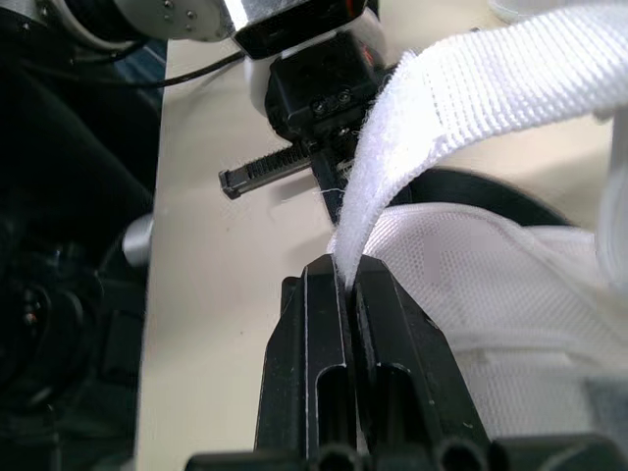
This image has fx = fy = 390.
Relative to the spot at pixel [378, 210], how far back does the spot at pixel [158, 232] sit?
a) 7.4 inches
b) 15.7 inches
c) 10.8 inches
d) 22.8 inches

a) 7.4 inches

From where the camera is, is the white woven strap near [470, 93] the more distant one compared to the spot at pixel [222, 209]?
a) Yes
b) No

b) No

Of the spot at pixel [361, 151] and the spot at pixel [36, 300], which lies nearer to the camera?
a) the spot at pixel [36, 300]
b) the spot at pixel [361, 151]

b) the spot at pixel [361, 151]

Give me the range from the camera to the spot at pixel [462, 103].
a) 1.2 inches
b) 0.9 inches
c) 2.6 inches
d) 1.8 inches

c) 2.6 inches

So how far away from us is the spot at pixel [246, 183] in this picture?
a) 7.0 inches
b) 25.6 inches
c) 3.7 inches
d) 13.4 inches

a) 7.0 inches

